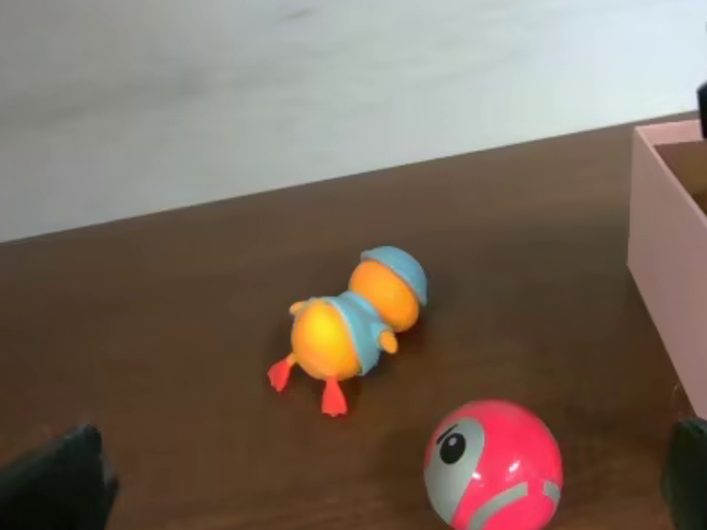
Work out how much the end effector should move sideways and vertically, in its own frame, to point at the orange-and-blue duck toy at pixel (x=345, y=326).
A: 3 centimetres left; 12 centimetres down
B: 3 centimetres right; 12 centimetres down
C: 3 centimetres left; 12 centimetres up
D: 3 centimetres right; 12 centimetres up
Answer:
A: 3 centimetres left; 12 centimetres down
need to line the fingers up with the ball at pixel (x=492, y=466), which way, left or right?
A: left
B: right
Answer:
B: right
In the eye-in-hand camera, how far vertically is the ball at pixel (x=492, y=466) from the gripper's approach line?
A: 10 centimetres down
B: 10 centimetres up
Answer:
A: 10 centimetres down
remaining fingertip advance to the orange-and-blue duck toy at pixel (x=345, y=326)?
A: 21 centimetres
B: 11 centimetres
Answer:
A: 21 centimetres
